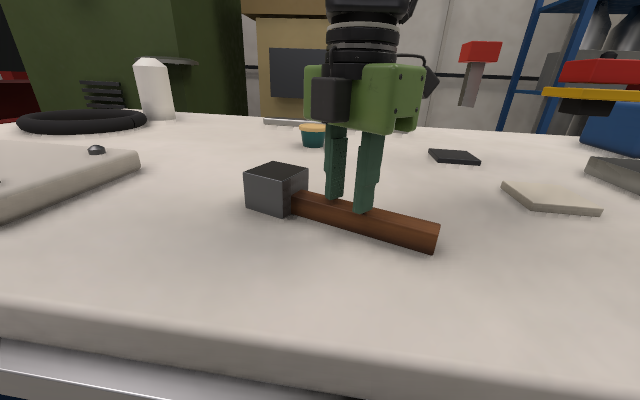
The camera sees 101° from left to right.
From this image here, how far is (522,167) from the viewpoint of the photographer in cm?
57.5

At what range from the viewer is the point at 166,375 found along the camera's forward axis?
0.659 ft

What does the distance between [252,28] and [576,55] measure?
4.55 meters

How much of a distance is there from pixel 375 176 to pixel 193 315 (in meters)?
0.20

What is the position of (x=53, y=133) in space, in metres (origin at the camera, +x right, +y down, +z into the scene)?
(-0.664, -0.166, 0.664)

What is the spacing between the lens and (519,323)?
0.20 metres

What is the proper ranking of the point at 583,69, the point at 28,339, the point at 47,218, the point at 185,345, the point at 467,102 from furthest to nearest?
the point at 467,102 → the point at 583,69 → the point at 47,218 → the point at 28,339 → the point at 185,345

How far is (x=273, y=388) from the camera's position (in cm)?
19.6

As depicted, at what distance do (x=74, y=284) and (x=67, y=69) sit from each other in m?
2.48

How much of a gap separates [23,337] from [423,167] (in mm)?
586

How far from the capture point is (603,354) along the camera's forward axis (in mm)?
176

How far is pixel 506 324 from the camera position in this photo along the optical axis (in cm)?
19.5

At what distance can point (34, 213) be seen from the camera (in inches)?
12.35

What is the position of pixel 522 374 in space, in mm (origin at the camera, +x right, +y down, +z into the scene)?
(124, 106, 163)

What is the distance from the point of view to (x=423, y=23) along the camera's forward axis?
170.72 inches

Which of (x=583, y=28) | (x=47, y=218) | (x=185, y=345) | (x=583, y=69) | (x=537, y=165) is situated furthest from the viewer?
(x=583, y=28)

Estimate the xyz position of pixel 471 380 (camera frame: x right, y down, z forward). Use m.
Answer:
(0.093, 0.111, 0.164)

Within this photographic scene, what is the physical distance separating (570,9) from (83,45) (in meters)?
3.71

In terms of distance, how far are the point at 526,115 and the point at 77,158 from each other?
236.93 inches

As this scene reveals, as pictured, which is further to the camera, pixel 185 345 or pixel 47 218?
pixel 47 218

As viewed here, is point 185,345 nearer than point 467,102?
Yes

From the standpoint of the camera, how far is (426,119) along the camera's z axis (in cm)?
476.5

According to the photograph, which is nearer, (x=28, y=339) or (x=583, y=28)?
(x=28, y=339)
